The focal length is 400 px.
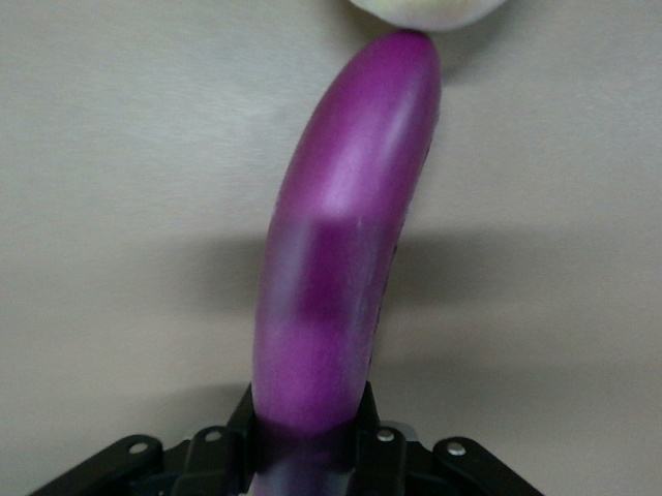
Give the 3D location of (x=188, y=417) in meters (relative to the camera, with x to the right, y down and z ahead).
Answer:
(-0.060, 0.069, 0.165)

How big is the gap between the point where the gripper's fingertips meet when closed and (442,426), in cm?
5.8

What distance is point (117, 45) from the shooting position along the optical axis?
0.14m

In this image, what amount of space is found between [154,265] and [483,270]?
0.427 ft

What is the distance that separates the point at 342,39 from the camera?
0.15 metres

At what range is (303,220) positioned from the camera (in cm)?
10.8

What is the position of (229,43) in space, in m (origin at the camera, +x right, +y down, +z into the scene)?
(-0.038, -0.076, 0.145)

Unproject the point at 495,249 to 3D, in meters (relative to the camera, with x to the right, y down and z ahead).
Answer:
(0.065, -0.001, 0.161)

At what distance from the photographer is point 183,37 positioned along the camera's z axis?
0.471ft

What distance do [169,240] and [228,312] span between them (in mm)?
36

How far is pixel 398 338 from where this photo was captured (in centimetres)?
16.4

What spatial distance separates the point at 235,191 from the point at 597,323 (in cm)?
15.9

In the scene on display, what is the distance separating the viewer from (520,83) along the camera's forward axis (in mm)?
152

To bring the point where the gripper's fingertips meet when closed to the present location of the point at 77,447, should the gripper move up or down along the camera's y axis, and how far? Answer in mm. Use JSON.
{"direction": "down", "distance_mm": 19}

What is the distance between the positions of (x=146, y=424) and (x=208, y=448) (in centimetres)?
7.4

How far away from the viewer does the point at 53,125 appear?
14.5 cm

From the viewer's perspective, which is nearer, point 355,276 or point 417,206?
point 355,276

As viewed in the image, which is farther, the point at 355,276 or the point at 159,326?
the point at 159,326

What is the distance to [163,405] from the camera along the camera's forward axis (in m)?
0.16

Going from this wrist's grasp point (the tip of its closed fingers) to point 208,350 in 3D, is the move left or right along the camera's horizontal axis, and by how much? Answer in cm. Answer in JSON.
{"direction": "left", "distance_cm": 4.0}

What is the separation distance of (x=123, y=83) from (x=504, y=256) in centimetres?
15.9

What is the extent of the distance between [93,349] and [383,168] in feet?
0.45

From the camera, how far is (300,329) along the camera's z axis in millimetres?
111

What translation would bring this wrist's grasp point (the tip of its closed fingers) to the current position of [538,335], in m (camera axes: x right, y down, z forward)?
(0.096, -0.027, 0.004)
